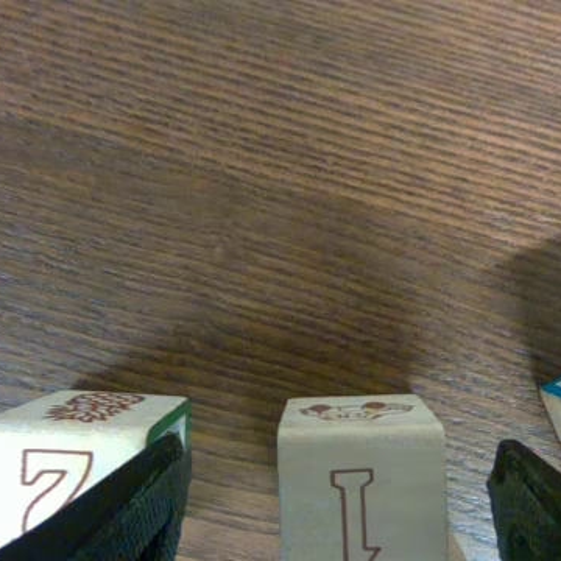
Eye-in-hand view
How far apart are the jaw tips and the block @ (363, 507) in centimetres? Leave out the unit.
0.9
